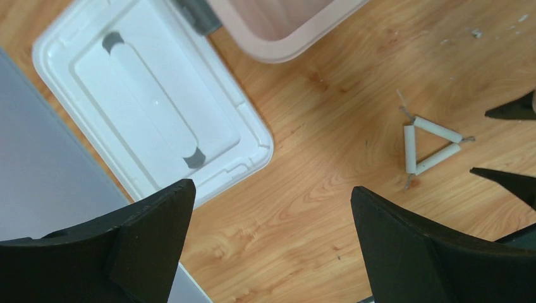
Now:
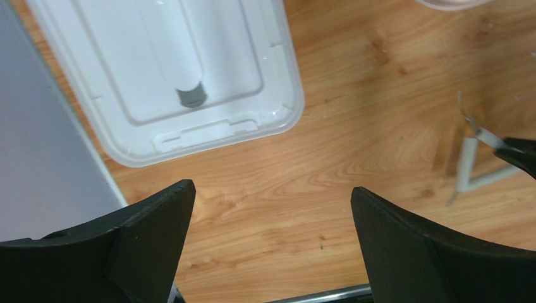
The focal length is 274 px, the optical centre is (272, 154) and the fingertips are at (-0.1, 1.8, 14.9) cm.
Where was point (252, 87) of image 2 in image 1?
[233, 140]
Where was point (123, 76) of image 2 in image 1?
[146, 159]
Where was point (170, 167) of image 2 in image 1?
[196, 217]
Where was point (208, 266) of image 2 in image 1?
[250, 297]
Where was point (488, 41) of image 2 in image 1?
[401, 45]
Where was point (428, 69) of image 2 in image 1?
[363, 82]
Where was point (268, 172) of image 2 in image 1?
[269, 202]
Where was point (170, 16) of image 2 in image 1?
[165, 111]
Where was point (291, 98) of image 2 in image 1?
[264, 138]
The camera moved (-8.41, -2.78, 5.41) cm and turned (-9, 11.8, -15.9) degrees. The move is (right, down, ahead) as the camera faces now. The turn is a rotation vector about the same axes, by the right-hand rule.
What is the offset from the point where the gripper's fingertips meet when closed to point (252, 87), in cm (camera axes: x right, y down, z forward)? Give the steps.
Same point in image 1: (233, 140)
Lens distortion: small
Without the rotation = (233, 140) rotated by (9, -11.8, 15.9) degrees = (184, 75)
Parallax in x = 184 - 252 = -68 px
Pixels from centre = 184 - 272 = -88 px
Depth = (focal length * move right - pixels from centre * move ahead) / parallax = (274 * (-8.41) - (-88) * 5.41) / (-68) = (-2304.34 - (-476.08)) / (-68) = -1828.26 / (-68) = 26.9 cm
Right of the camera = (x - centre x) * depth / focal length = (252 - 272) * 26.9 / 274 = -2.0 cm
Down from the camera = (y - centre y) * depth / focal length = (87 - 154) * 26.9 / 274 = -6.6 cm
From the fingertips = (right, down, depth) - fingertips = (-2.0, -6.6, 26.9) - (-0.1, 1.8, 14.9) = (-1.9, -8.4, 12.0) cm
Would closing now pinch that exact spot? no
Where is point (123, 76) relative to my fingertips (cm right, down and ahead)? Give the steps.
Same point in image 1: (146, 159)
Lens distortion: small
Without the rotation = (146, 159) rotated by (9, -11.8, 15.9) degrees = (77, 65)
Parallax in x = 77 - 123 = -46 px
Pixels from centre = 77 - 272 = -195 px
Depth = (focal length * move right - pixels from centre * move ahead) / parallax = (274 * (-8.41) - (-195) * 5.41) / (-46) = (-2304.34 - (-1054.95)) / (-46) = -1249.39 / (-46) = 27.2 cm
Right of the camera ~ -15.0 cm
Down from the camera ~ -7.9 cm
From the fingertips = (right, down, depth) - fingertips = (-15.0, -7.9, 27.2) - (-0.1, 1.8, 14.9) = (-14.9, -9.7, 12.3) cm
Would closing now pinch that exact spot? no
